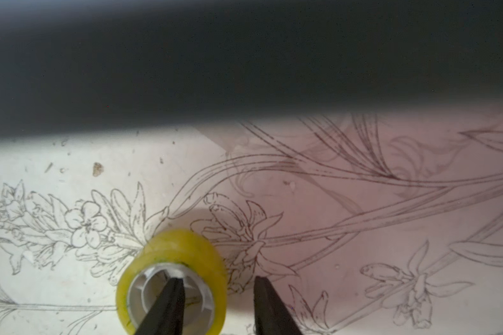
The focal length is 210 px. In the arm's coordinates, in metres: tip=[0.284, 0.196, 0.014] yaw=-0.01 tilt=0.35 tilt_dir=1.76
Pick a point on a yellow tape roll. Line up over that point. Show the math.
Yellow tape roll: at (183, 246)
Spot straight below the gripper: (220, 291)
Offset right in the picture ~ -0.016 m
Offset up in the picture ~ 0.021 m
Picture right, in the arm's axes = (cos(yaw), sin(yaw)) = (cos(-0.01), sin(-0.01)) = (1.000, -0.010)
Picture up, in the arm's axes = (-sin(yaw), cos(yaw)) = (0.010, 1.000)
Move = offset right * picture right + offset up * picture up = -0.016 * (1.000, -0.010) + 0.021 * (0.010, 1.000) = (-0.016, 0.021) m
New position = tip + move = (0.284, 0.196) + (-0.016, 0.021) = (0.268, 0.217) m
Distance to move = sqrt((-0.016)**2 + 0.021**2) = 0.026 m
Lined up before moving (within 0.02 m)? 0.026 >= 0.02, so no
